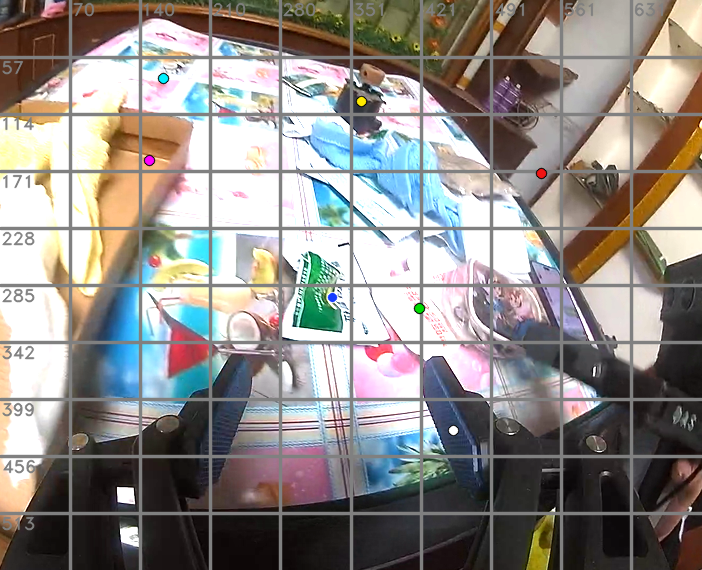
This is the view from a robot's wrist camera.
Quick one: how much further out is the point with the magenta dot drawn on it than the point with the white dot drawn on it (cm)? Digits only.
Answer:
13.3
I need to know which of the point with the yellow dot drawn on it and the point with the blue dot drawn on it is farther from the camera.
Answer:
point with the yellow dot drawn on it
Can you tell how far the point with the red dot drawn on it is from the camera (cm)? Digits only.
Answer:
148.4
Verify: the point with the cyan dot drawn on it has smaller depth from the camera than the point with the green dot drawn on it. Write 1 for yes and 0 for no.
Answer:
0
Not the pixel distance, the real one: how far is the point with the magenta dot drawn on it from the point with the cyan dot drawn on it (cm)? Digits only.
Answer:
23.1
